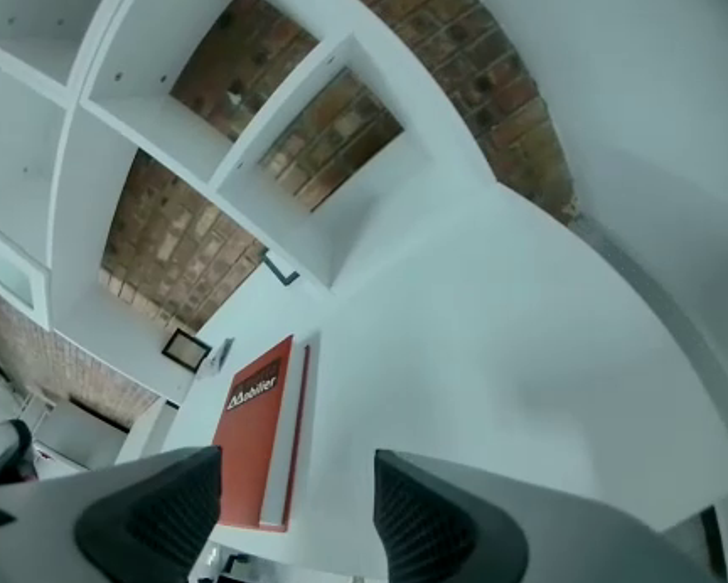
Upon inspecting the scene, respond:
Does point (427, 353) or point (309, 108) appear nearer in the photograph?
point (427, 353)

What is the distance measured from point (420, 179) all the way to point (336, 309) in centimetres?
27.9

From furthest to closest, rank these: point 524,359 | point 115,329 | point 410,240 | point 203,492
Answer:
point 115,329 → point 410,240 → point 524,359 → point 203,492

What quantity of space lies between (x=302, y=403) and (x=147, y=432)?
1.34m

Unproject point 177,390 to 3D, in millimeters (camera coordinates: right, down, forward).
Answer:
(-635, 334, 682)

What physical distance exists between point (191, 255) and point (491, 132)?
874 mm

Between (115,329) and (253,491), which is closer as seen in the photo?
(253,491)

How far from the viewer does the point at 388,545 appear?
64 millimetres

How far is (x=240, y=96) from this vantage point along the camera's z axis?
464mm

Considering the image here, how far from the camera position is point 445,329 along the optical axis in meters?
0.24

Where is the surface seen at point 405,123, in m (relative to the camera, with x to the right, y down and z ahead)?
(0.085, -0.302, 0.443)

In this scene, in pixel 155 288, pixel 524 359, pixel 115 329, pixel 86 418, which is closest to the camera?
pixel 524 359

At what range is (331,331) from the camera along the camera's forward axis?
0.36 meters

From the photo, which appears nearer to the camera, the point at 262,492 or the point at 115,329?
the point at 262,492

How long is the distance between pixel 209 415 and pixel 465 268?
1.886ft

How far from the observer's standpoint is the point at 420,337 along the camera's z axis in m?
0.25

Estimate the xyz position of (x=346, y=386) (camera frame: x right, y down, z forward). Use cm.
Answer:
(-1.7, 10.5, 27.1)

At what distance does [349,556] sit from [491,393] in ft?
0.53

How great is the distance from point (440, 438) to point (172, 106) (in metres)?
0.63

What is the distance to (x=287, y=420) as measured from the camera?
257 millimetres

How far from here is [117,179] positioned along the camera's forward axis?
0.41 m

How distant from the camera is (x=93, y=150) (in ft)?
0.92

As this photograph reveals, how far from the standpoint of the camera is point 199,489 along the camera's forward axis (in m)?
0.06
